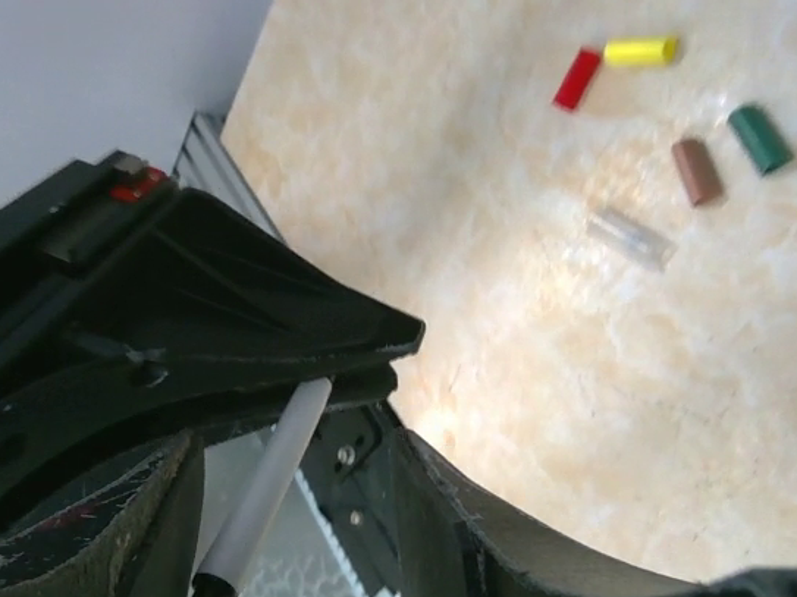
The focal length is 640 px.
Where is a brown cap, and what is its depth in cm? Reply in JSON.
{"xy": [700, 179], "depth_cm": 28.9}
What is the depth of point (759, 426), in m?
0.283
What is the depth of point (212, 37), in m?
0.608
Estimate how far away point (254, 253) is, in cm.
18.4
